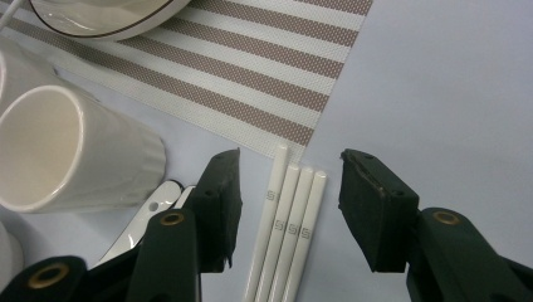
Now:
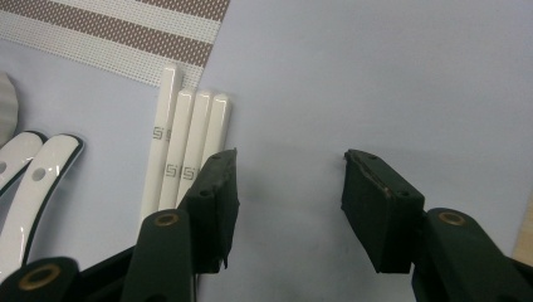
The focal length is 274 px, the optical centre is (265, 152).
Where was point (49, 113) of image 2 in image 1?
[186, 168]
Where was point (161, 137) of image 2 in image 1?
[273, 199]
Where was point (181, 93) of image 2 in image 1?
[291, 167]
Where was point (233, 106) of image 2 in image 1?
[328, 180]
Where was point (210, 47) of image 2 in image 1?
[312, 131]
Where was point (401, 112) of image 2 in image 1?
[468, 200]
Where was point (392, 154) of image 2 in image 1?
hidden
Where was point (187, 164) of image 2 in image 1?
[292, 221]
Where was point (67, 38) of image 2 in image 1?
[203, 113]
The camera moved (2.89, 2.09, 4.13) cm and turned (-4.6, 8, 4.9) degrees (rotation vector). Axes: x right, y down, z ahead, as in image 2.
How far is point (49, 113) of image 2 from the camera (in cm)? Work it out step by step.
Match in image 1: (186, 168)
Lens distortion: small
Corrected for the turn = (186, 168) rotated by (4.6, -8, -4.9) degrees = (144, 155)
Parallax in x = 144 - 49 = 95 px
Pixels from centre = 144 - 265 = -121 px
Depth = (focal length × move right - pixels from centre × move ahead) / parallax = (274 × 2.89 - (-121) × 4.13) / 95 = (791.86 - (-499.73)) / 95 = 1291.59 / 95 = 13.6 cm
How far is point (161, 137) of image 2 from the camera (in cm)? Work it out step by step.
Match in image 1: (273, 199)
Lens distortion: small
Corrected for the turn = (273, 199) rotated by (4.6, -8, -4.9) degrees = (238, 178)
Parallax in x = 238 - 161 = 77 px
Pixels from centre = 238 - 265 = -27 px
Depth = (focal length × move right - pixels from centre × move ahead) / parallax = (274 × 2.89 - (-27) × 4.13) / 77 = (791.86 - (-111.51)) / 77 = 903.37 / 77 = 11.7 cm
